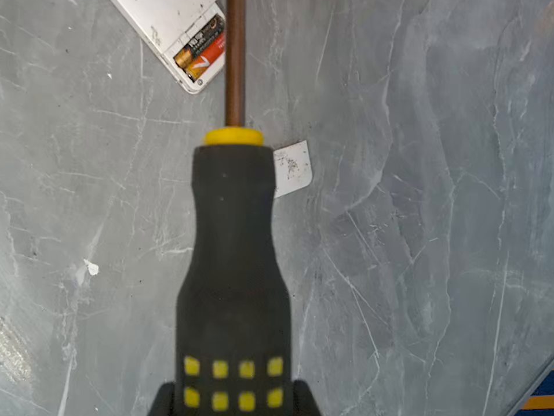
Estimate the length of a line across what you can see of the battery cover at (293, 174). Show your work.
True size ≈ 3.7 cm
Opposite edges: (292, 144), (294, 191)
Apparent size = √((294 − 292)² + (191 − 144)²) = 47 px
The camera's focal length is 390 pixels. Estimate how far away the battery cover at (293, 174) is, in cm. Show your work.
Depth = focal length × true size / apparent size = 390 × 3.7 / 47 = 30.7 cm
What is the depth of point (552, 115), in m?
0.46
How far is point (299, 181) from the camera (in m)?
0.33
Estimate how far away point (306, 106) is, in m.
0.33
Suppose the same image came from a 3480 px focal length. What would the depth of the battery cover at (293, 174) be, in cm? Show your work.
Depth = focal length × true size / apparent size = 3480 × 3.7 / 47 = 274.0 cm
